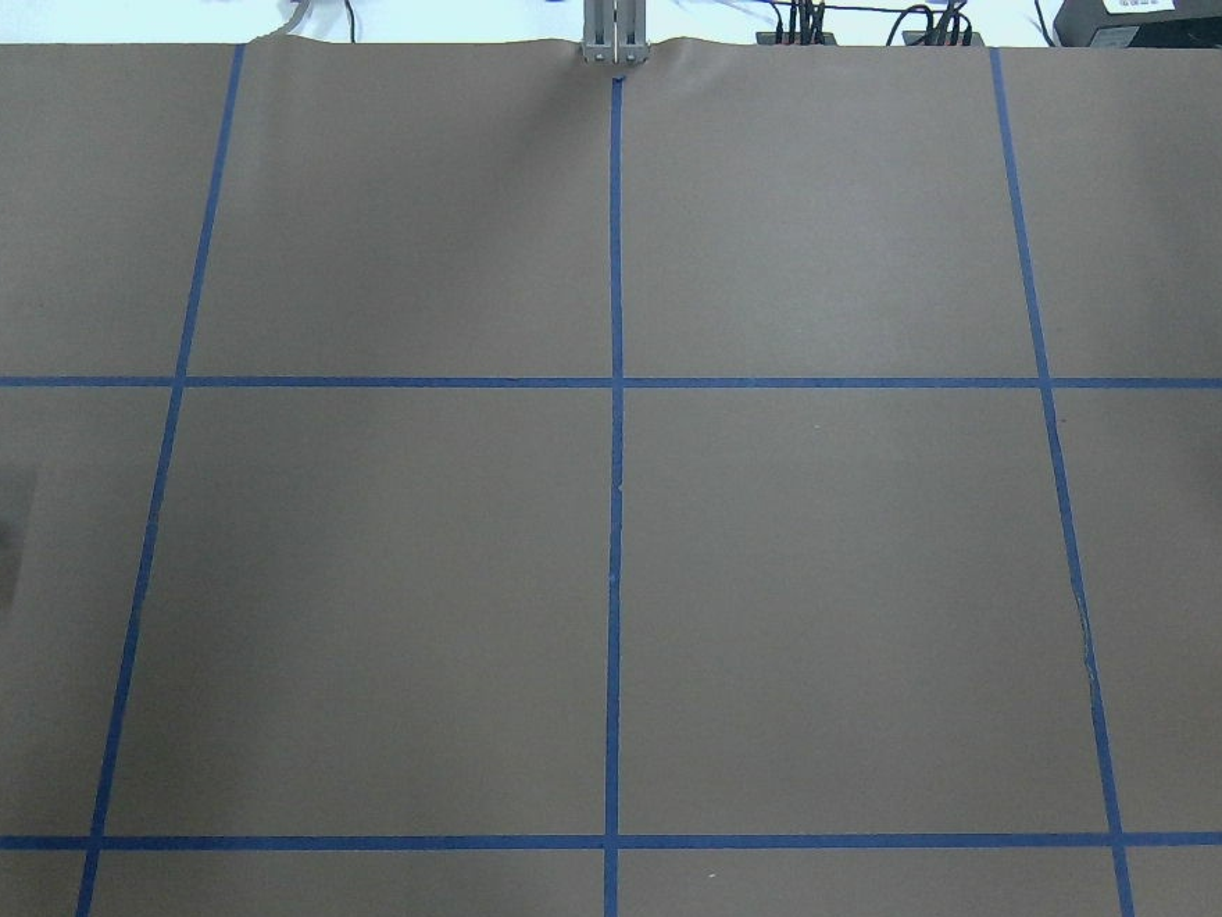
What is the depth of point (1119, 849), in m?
0.763
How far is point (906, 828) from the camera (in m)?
0.765
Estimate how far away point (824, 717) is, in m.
0.796
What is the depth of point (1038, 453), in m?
0.883
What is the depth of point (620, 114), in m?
1.014
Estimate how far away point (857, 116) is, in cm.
101.9
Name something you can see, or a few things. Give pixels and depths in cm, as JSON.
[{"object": "black background cables", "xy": [807, 17], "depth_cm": 113.1}]
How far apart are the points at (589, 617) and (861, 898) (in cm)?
30.6
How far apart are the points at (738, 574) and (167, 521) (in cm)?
50.0
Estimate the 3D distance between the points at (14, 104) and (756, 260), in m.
0.784
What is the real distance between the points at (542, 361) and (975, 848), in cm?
55.5
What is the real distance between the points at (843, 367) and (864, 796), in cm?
38.3
